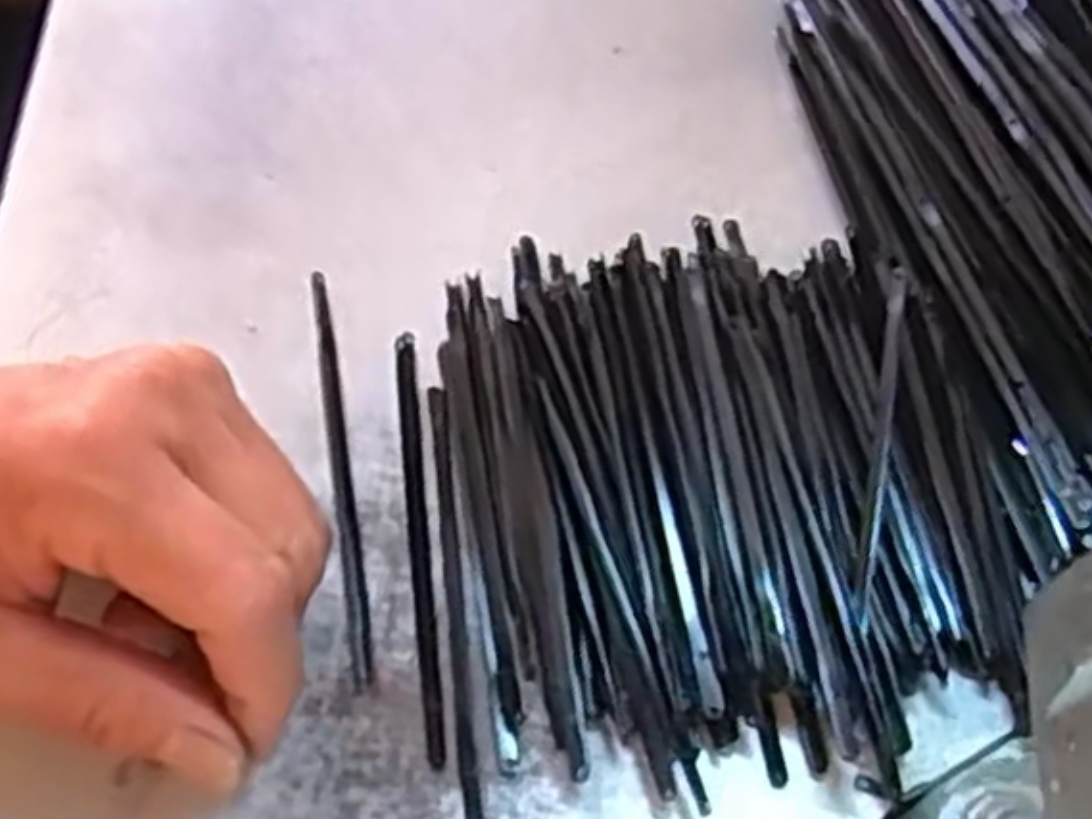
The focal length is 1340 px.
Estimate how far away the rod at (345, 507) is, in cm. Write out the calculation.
Opposite edges: (319, 272), (366, 690)
True size ~ 9.6 cm
Size in the image = sqrt((366 - 319)**2 + (690 - 272)**2) = 421 px
Depth = focal length * true size / size in the image = 1340 * 9.6 / 421 = 30.6 cm
